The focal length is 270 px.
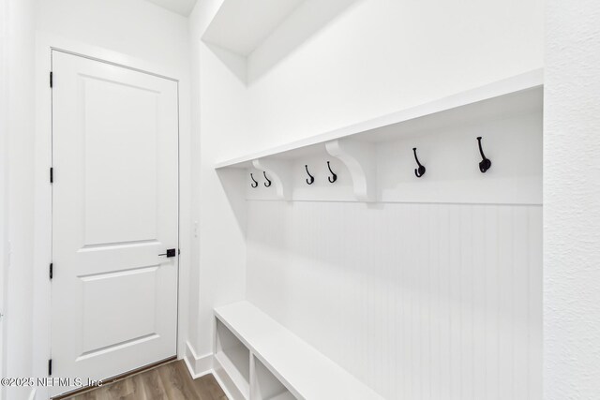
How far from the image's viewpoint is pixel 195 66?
6.64 ft

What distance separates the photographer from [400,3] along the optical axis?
1.01 metres

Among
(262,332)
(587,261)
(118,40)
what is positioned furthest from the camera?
(118,40)

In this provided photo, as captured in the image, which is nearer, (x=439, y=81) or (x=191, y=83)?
(x=439, y=81)

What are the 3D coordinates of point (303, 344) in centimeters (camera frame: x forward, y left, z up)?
(148, -2, -80)

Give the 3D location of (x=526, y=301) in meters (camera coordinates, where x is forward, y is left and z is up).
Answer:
(0.72, -0.61, -0.27)

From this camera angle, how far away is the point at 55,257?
170 cm

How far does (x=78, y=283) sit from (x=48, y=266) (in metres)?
0.20

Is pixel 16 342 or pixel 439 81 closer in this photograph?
pixel 439 81

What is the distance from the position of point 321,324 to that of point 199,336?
3.38 ft

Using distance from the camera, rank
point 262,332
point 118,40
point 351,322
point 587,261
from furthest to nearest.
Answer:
point 118,40, point 262,332, point 351,322, point 587,261

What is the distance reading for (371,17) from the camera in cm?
113

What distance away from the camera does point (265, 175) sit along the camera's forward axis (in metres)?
1.77

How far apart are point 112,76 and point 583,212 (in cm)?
243

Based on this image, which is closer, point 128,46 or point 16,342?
point 16,342

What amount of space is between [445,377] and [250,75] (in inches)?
84.1

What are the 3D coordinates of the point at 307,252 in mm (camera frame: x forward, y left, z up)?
(1482, -44, -291)

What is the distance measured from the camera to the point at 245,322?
5.67ft

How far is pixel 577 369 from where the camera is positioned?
1.24ft

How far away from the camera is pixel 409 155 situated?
99 centimetres

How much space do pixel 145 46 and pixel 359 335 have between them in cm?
240

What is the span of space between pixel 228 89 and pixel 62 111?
3.48 feet

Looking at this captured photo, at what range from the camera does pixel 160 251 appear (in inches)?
80.3
